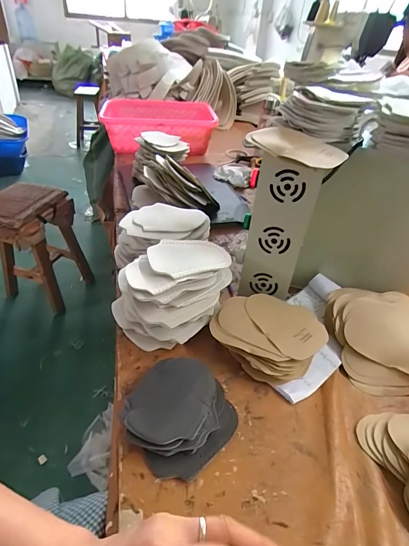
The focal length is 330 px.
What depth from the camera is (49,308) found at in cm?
144.0

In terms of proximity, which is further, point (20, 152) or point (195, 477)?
point (20, 152)

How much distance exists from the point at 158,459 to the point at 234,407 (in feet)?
0.38

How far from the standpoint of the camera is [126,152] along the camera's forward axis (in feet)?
3.70

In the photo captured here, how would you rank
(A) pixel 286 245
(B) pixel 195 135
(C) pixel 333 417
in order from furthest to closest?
(B) pixel 195 135, (A) pixel 286 245, (C) pixel 333 417

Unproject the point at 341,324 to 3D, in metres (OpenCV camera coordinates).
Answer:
(0.215, 0.081, 0.514)

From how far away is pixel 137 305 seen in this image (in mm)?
483

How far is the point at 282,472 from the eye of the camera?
1.254ft

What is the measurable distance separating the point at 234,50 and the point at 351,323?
147.8 centimetres

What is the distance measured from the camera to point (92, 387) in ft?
3.98

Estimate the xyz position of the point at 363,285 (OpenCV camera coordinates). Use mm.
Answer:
(285, 22, 585)

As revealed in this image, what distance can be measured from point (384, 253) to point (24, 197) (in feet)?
4.14

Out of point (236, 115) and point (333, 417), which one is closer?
point (333, 417)

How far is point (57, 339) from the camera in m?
1.35

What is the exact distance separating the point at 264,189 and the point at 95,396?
1.03 meters

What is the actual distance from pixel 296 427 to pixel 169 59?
1.47 metres

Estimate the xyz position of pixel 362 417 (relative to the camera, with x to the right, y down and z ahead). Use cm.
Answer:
(21.2, 19.4, 43.7)

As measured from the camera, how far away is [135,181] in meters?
0.93

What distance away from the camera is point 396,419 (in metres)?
0.42

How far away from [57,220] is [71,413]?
777 mm

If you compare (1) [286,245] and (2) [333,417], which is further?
(1) [286,245]

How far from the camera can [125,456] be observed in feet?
1.26

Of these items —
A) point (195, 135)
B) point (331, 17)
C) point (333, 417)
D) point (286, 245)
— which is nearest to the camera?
point (333, 417)
